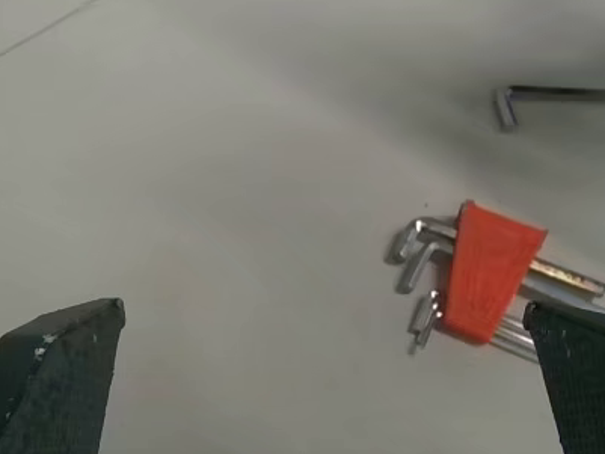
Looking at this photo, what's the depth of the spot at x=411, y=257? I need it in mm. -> 195 mm
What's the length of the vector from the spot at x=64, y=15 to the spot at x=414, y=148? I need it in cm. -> 16.7 cm
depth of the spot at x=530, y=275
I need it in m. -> 0.194 m
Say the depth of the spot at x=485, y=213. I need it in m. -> 0.203 m
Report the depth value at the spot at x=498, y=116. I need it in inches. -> 9.7 in
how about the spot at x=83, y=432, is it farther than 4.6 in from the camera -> no
